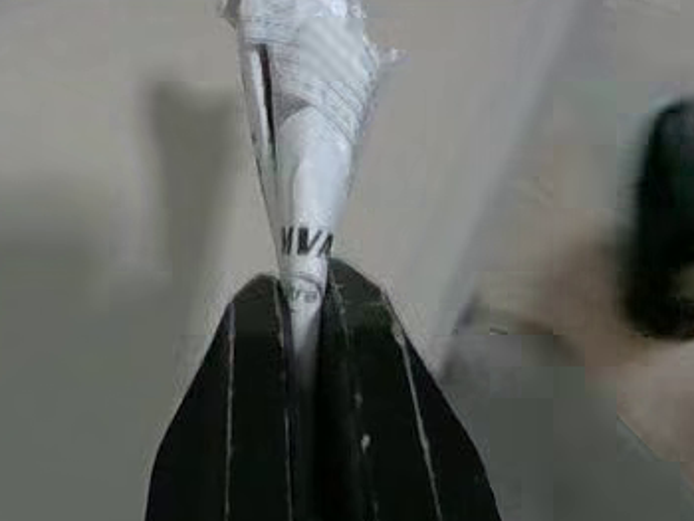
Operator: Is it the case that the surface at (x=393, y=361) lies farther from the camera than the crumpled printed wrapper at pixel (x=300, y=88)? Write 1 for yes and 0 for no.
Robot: 0
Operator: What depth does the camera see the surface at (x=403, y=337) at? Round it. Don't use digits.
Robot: Nine centimetres.
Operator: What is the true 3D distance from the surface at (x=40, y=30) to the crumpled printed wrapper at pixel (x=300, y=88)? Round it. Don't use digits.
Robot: Twelve centimetres.
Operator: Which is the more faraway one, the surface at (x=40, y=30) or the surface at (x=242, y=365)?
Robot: The surface at (x=40, y=30).
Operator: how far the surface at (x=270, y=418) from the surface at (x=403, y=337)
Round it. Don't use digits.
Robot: Two centimetres.
